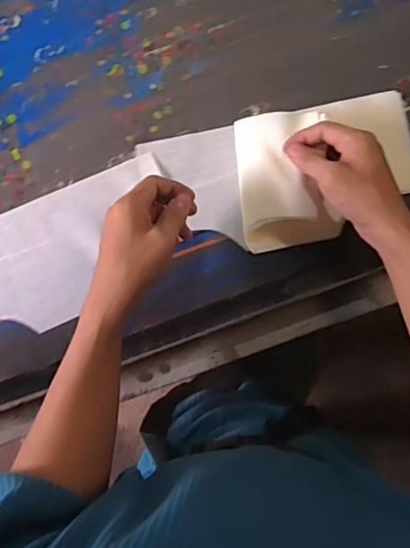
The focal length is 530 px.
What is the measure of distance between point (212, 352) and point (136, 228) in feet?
0.607

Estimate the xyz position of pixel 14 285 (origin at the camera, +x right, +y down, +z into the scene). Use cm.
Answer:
(-20.5, 1.3, 57.0)

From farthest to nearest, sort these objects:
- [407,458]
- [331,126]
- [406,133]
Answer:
1. [407,458]
2. [406,133]
3. [331,126]

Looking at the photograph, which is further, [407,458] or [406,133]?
[407,458]

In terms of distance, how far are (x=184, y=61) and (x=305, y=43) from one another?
0.134 m

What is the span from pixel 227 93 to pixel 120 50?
13.1 cm

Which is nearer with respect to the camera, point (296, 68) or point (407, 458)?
point (296, 68)

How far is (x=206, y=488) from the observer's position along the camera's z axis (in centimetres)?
39.1

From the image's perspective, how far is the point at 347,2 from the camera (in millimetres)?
578

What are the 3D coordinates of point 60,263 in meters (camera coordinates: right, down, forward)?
(-0.157, -0.012, 0.573)

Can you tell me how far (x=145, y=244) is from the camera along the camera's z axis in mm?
445

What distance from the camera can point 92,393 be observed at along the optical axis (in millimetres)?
451

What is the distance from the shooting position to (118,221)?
45.2 cm

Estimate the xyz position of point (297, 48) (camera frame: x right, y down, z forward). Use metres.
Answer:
(0.102, -0.247, 0.576)

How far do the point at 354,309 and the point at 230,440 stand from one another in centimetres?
18.9

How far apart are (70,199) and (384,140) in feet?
1.111

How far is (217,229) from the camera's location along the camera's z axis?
1.886ft

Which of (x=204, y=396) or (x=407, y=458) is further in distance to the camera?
(x=407, y=458)

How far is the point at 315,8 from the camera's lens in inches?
22.75

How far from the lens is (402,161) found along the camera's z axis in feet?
1.828

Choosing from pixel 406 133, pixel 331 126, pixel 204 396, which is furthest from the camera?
pixel 204 396

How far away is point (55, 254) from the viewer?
0.573 meters

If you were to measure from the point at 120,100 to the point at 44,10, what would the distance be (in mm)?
144
